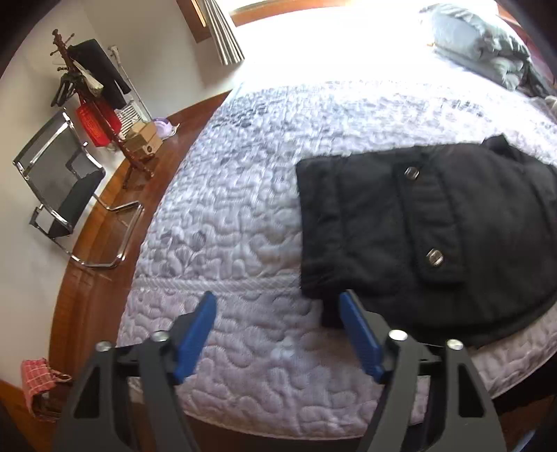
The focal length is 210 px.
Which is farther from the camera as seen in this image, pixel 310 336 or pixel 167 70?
pixel 167 70

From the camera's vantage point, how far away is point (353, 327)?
0.086 m

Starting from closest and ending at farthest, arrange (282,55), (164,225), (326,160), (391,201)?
(391,201) < (326,160) < (164,225) < (282,55)

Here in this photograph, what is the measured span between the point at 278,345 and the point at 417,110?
1.610ft

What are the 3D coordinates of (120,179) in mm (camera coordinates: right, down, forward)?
(-1510, -543, 1581)

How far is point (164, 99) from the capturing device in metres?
1.731

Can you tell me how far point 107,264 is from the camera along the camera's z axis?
1.050 metres

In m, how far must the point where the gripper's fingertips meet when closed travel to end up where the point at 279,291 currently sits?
0.063

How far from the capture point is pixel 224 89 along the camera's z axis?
1722 mm

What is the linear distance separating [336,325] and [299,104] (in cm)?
45.4

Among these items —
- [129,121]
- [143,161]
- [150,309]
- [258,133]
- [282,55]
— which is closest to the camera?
[150,309]

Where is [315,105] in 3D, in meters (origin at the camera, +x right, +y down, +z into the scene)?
(0.082, -0.285, 0.397)

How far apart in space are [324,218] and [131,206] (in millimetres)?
1621

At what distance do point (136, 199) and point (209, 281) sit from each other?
1.604 metres

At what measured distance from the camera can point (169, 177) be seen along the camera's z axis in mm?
1399

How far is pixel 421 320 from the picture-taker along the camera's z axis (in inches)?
4.72

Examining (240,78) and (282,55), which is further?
(240,78)

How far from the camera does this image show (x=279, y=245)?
0.211 m

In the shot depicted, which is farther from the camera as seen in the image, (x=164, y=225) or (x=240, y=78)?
(x=240, y=78)

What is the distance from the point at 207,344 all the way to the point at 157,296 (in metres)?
0.095

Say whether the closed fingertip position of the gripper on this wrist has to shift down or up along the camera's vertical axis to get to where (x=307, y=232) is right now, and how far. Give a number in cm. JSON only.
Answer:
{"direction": "up", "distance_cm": 3.8}

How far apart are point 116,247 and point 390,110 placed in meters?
1.575

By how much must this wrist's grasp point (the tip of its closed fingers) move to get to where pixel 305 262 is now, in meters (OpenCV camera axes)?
(0.021, -0.015, 0.031)

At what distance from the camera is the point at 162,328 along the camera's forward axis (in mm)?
196

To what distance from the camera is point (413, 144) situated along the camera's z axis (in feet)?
0.832

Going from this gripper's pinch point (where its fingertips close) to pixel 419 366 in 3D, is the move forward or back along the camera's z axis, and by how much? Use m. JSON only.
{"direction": "back", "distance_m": 0.081}

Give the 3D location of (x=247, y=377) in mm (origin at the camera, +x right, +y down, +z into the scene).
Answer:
(-26, 121, 153)
